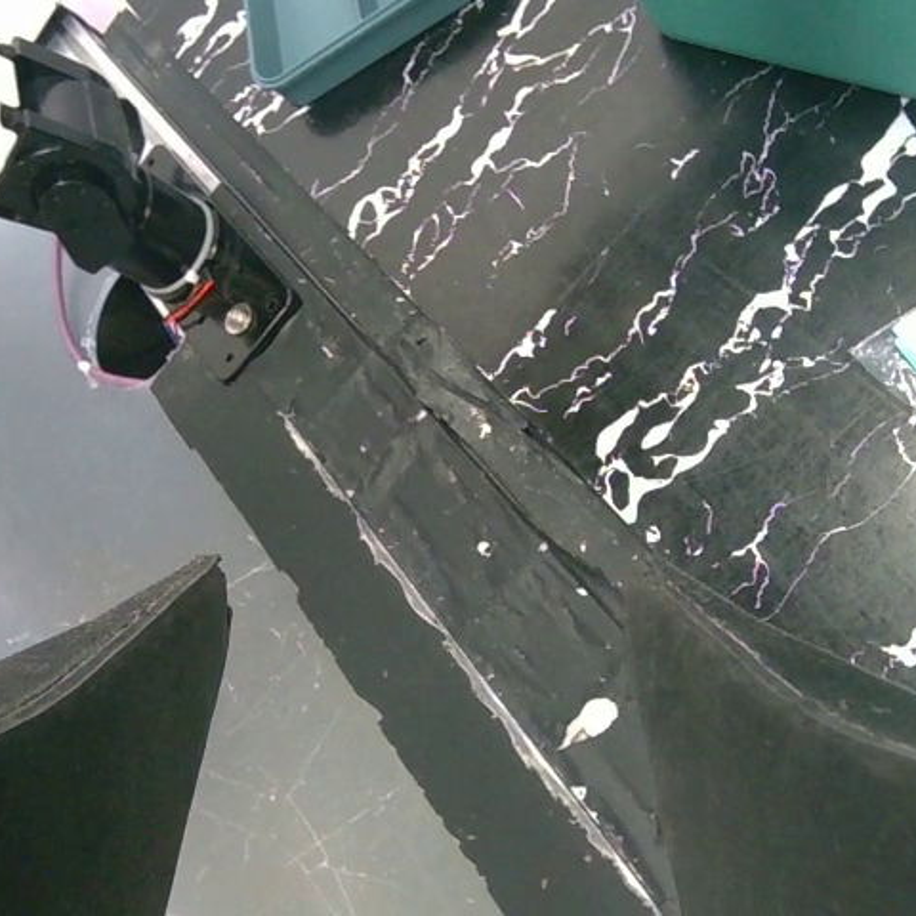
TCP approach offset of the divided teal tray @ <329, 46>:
402 mm
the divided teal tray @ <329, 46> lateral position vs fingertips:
left by 53 mm
